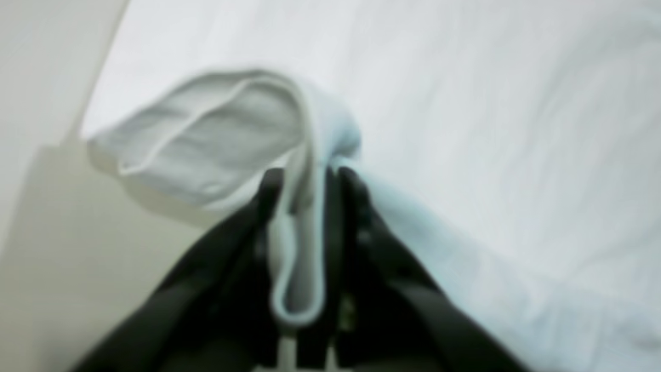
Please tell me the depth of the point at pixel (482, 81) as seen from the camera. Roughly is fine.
That's 24 centimetres.
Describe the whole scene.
A black gripper reaches in from the bottom of the view and pinches a fold of pale fabric. More of the white cloth spreads across a light-coloured surface, and the picture is rather blurry.
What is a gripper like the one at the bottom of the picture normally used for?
It is used to grasp, hold and move objects.
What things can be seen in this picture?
White cloth, black gripper, pale surface
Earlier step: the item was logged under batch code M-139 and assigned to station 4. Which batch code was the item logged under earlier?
M-139
